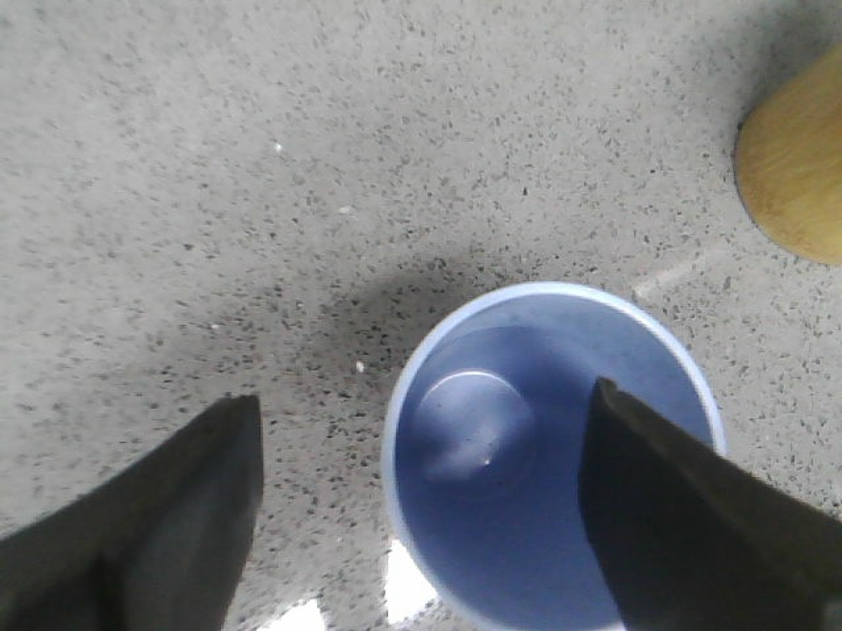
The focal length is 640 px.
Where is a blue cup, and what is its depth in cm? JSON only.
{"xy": [487, 417], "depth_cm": 24.4}
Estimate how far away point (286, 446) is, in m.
0.236
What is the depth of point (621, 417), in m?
0.101
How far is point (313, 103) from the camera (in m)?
0.261
